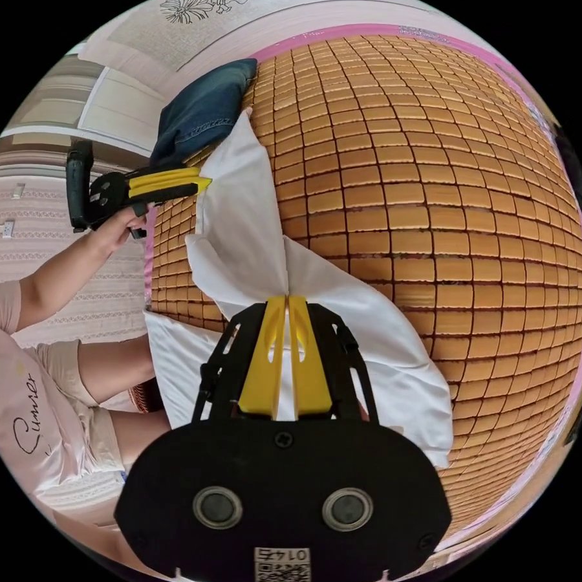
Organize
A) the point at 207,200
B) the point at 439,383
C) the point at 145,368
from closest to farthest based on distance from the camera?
the point at 439,383, the point at 207,200, the point at 145,368

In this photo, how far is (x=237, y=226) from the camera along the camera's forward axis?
200mm

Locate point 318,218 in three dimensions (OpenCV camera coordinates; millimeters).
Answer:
(27, -72, 170)

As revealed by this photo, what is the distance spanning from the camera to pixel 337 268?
6.13 inches

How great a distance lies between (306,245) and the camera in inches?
6.94

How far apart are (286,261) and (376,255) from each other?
8.5 cm

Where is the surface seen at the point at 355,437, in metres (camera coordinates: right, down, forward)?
(0.020, 0.044, 0.042)

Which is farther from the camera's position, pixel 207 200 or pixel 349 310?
pixel 207 200

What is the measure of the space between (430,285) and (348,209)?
0.100 m

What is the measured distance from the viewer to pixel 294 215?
0.180m

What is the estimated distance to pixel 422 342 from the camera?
13.2 centimetres

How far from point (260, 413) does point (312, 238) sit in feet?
0.507

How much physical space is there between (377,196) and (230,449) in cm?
19.5

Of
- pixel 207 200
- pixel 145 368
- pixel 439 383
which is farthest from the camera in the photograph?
pixel 145 368

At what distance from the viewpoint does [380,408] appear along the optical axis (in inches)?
5.91

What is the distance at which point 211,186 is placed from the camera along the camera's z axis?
0.224m

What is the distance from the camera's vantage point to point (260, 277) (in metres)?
0.179

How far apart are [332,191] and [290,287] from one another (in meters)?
0.106

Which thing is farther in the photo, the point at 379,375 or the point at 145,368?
the point at 145,368

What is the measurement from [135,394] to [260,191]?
798 mm

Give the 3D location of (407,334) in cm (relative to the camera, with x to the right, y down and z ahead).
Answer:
(9.6, 3.5, 12.9)

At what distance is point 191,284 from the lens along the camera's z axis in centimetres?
25.1
